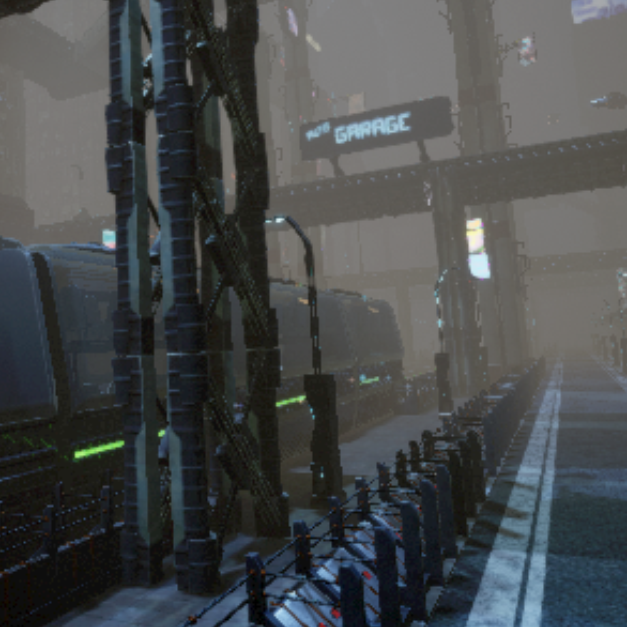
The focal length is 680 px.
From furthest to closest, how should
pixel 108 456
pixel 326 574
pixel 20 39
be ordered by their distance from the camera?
1. pixel 20 39
2. pixel 108 456
3. pixel 326 574

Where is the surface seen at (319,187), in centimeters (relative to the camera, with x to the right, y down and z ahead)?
(11, -728, 3931)

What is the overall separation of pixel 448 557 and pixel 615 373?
155 feet

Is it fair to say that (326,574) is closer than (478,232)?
Yes

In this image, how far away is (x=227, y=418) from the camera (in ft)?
31.7

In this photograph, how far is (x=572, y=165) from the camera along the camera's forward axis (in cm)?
3563

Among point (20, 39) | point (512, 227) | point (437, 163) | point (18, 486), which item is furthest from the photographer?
point (512, 227)

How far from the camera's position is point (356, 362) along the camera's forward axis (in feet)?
85.1

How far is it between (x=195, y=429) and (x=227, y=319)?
321cm

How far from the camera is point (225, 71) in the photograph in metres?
10.4

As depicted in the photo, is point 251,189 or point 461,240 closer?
point 251,189

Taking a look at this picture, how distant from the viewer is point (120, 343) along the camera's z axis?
9.17m

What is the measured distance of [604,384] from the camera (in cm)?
4354

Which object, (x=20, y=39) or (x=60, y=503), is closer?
(x=60, y=503)

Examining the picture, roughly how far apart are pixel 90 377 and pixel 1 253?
16.6 ft

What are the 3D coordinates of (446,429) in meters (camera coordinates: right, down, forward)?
(2.81, 2.55, 16.59)

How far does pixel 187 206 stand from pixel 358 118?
2903cm

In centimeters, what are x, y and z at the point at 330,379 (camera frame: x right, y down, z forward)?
(21, 122, 1349)

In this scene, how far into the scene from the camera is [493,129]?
152 ft

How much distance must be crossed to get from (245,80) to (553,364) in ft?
211

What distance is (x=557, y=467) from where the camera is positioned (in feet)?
57.2

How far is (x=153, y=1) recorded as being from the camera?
361 inches

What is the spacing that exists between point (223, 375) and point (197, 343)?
275 cm
